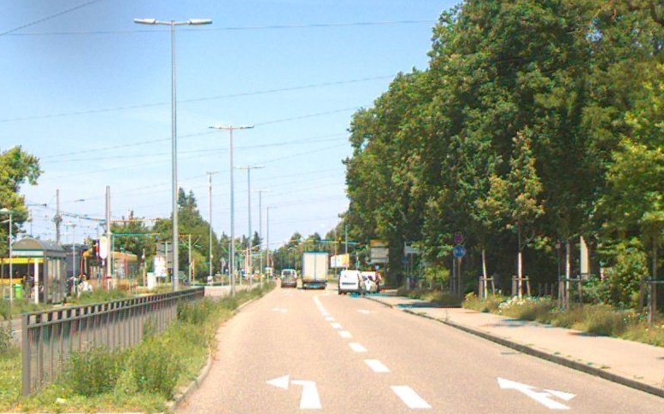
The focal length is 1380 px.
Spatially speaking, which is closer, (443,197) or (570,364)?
(570,364)

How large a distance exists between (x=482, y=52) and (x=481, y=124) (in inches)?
160

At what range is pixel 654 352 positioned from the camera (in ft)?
81.0

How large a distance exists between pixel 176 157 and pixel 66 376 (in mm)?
26691

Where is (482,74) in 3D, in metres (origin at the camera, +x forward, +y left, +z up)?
(60.11, -6.52, 5.46)

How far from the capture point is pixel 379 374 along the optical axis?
2095 cm

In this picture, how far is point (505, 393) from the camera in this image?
58.2ft

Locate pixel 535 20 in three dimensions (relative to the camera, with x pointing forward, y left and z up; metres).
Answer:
(58.58, -8.58, 7.53)

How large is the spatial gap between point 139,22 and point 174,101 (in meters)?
2.46

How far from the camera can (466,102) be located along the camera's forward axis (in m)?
60.9

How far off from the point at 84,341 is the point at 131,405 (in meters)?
4.27

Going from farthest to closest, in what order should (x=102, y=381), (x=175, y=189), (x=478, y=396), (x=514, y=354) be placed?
(x=175, y=189) → (x=514, y=354) → (x=478, y=396) → (x=102, y=381)

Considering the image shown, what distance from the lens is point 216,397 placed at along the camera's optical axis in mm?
16891

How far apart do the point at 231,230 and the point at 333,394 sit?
5333 centimetres

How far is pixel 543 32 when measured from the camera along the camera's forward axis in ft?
195

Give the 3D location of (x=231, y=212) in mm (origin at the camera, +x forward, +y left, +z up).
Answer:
(70756, 5172, -268)

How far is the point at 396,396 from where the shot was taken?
56.5 ft

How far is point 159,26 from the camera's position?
136ft

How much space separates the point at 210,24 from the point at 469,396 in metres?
26.1

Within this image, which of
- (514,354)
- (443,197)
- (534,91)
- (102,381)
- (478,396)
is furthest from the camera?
(443,197)

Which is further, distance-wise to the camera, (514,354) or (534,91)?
(534,91)

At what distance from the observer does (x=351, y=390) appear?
714 inches

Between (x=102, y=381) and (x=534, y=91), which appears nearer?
(x=102, y=381)
